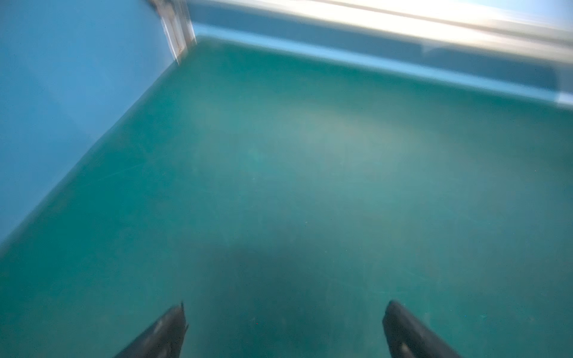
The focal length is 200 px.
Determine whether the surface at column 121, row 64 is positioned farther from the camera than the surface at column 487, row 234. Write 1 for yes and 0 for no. 1
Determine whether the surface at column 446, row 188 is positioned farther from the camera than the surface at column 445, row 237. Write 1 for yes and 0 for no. 1
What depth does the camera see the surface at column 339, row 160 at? 23.3 cm
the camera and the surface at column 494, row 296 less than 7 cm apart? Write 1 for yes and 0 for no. 0
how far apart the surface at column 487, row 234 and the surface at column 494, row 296 5.7 cm
